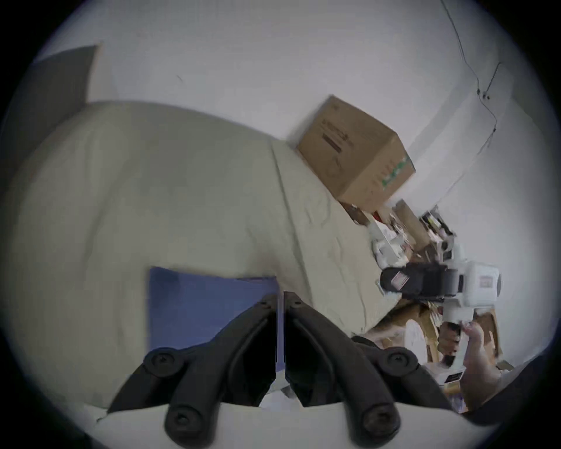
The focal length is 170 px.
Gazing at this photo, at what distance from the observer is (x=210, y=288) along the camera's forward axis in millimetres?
254

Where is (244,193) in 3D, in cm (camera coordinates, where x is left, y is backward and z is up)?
(10.5, -47.0, 9.1)

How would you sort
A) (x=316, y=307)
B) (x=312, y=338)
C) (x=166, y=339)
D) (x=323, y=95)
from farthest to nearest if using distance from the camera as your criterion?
(x=323, y=95)
(x=316, y=307)
(x=166, y=339)
(x=312, y=338)

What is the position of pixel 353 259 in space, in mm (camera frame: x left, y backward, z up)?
(-268, -569, -126)

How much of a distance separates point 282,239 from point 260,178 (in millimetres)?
258

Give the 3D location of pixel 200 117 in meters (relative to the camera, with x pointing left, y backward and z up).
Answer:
(0.420, -0.684, 0.565)

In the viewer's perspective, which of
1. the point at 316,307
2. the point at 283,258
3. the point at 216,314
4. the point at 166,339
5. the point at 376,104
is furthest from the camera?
the point at 376,104

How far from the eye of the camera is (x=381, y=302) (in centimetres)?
50.5

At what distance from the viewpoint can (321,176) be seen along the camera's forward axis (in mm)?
979

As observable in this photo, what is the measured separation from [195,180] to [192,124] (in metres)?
0.434

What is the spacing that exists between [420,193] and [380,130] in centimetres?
235.1

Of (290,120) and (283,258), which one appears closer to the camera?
(283,258)

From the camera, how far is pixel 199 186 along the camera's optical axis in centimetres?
38.8

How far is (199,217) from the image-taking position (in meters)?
0.334

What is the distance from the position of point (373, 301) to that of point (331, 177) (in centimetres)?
70.0

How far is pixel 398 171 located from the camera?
0.841 meters

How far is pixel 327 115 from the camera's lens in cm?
95.6

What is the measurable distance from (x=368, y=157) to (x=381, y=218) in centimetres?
60.3

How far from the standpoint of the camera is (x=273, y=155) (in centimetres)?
79.6

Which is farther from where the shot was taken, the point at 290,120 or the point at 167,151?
the point at 290,120

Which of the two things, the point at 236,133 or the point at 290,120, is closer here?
the point at 236,133

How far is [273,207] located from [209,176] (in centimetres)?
21.3

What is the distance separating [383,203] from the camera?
43.53 inches
